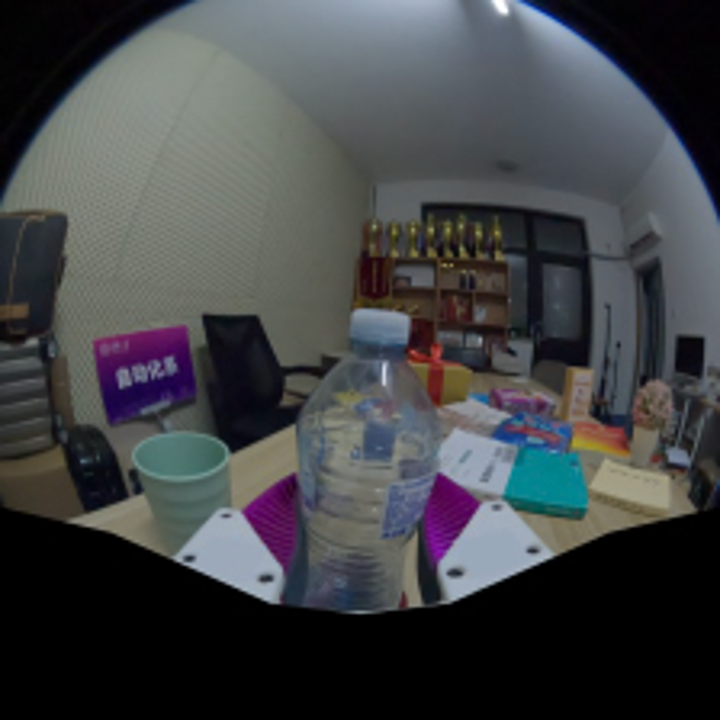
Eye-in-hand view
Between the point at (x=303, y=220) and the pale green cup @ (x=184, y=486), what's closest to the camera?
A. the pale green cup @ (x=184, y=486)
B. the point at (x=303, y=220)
A.
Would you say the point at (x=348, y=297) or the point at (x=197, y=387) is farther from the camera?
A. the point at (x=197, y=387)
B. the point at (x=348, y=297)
B.
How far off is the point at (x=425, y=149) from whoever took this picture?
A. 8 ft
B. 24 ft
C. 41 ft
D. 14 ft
A.
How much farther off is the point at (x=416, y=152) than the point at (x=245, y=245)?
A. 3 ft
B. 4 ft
A.
